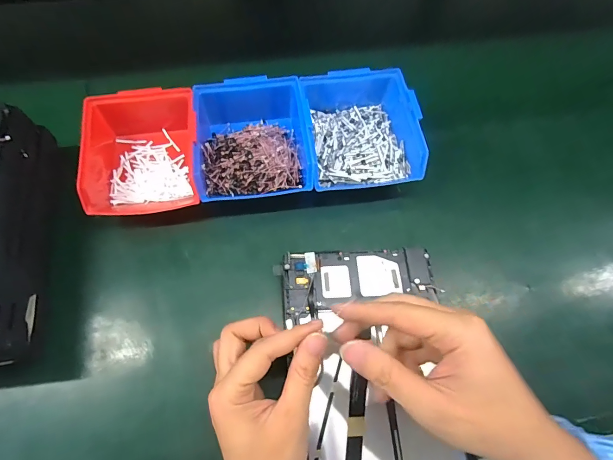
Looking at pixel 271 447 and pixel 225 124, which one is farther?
pixel 225 124

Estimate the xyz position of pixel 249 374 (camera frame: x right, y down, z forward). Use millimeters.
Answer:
(-41, 101, 242)

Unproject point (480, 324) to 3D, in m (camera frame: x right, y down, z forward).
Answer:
(0.106, 0.058, 0.223)

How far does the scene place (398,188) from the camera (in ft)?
1.41

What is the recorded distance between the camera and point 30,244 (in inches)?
12.38

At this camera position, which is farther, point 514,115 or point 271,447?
point 514,115

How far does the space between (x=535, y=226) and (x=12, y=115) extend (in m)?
0.57

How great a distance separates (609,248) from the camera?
0.43 meters

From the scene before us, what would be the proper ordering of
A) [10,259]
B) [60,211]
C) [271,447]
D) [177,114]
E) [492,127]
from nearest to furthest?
[271,447]
[10,259]
[60,211]
[177,114]
[492,127]

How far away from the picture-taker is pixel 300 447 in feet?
0.77

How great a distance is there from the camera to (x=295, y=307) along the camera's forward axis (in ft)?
1.11

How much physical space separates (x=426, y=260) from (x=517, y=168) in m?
0.20

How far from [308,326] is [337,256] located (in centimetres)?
11.8

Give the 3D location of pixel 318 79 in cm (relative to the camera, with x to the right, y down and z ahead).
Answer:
(1.1, -17.1, 39.8)

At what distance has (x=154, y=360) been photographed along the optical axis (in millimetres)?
334

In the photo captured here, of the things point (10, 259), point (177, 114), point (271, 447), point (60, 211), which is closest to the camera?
point (271, 447)

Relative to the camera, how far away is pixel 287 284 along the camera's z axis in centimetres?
34.8

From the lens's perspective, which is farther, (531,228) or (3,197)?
(531,228)

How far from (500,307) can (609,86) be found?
0.35 m

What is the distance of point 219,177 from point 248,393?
0.722 ft

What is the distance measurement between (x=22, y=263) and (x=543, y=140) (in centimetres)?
60.2

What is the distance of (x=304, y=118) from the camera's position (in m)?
0.37

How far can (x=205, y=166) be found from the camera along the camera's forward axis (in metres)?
0.37
